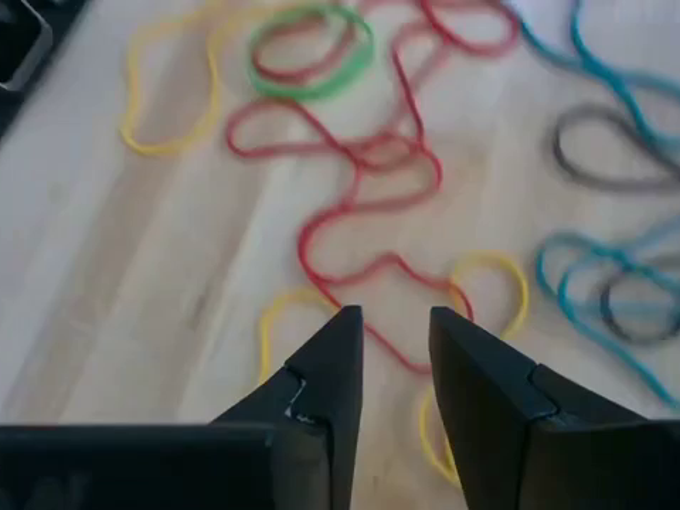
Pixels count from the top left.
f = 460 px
How far is the point at [33, 133] from where the picture was taken, in millimetres? Roughly is fine.
around 231 millimeters
What distance is the point at [67, 323] from the camera at, in millimetres? Roughly is fine.
around 191 millimeters
distance from the point at [223, 231] to the point at [431, 132], in millimetres? Roughly is fine.
around 98 millimeters
Straight-line distance, the point at [401, 475] to the point at [473, 337], in millimetres? Roughly is fine.
around 86 millimeters
What's the camera's distance to the point at [401, 475], in millimetres? Roughly is fine.
around 151 millimeters
depth of the point at [431, 132]
Report lengths in millimetres. Roughly is fine.
around 197 millimeters
Compute the depth of the point at [293, 238] in camera coordinates. Report lengths in millimetres. Roughly is fine.
around 189 millimeters
What depth would a depth sensor at the camera report for the point at [473, 337], in millimetres? Roughly is fine.
around 87 millimeters
